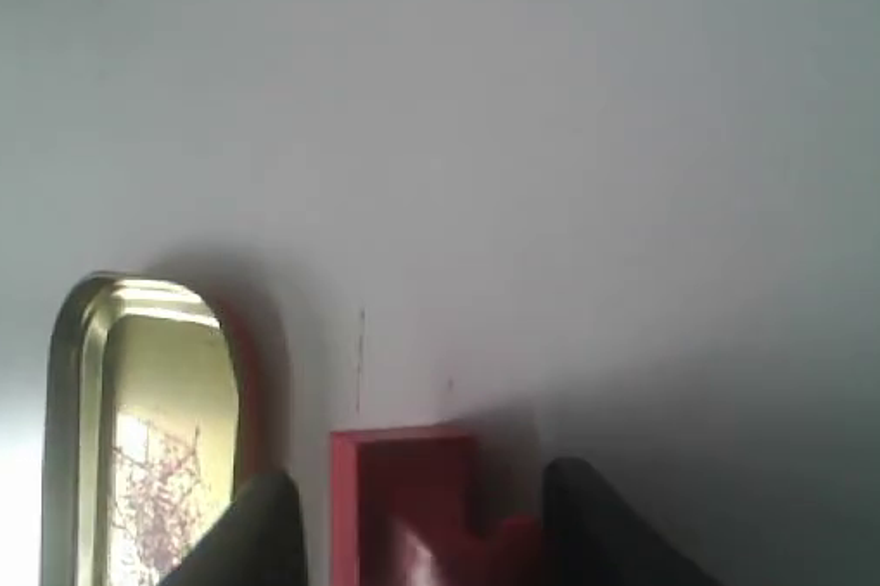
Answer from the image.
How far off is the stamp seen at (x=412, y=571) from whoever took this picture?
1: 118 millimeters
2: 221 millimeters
1: 118 millimeters
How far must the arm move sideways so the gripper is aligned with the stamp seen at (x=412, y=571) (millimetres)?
2 millimeters to the right
